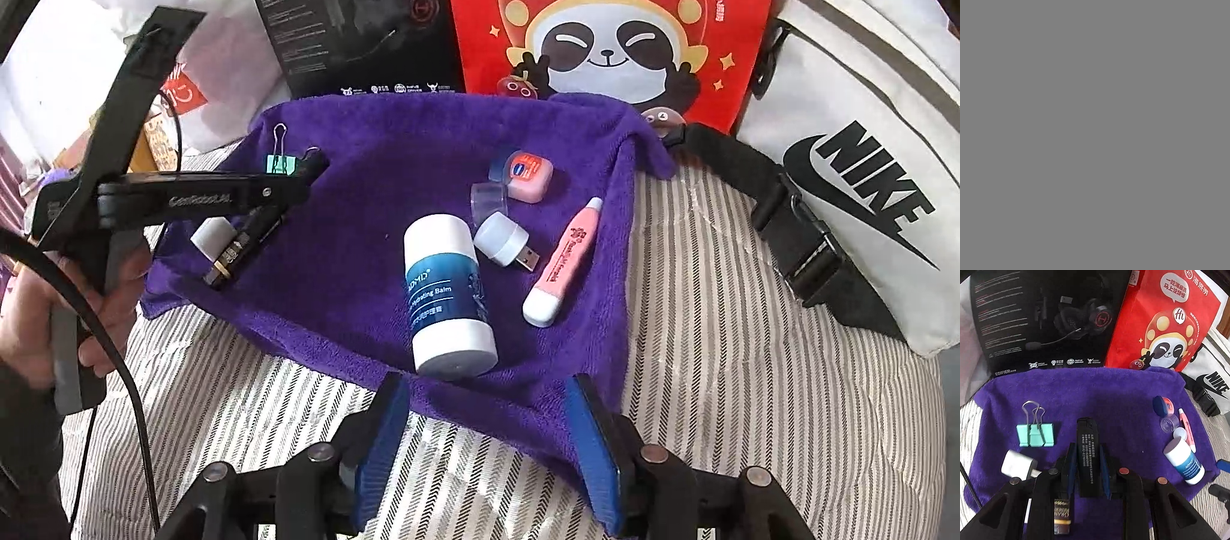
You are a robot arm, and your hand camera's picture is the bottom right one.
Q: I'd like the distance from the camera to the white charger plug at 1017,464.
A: The camera is 93mm from the white charger plug at 1017,464.
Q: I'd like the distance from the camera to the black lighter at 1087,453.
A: The camera is 111mm from the black lighter at 1087,453.
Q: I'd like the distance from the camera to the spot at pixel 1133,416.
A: The camera is 185mm from the spot at pixel 1133,416.
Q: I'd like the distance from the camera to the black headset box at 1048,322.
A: The camera is 136mm from the black headset box at 1048,322.
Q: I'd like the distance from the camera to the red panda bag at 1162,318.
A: The camera is 150mm from the red panda bag at 1162,318.
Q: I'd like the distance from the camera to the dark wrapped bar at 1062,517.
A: The camera is 85mm from the dark wrapped bar at 1062,517.
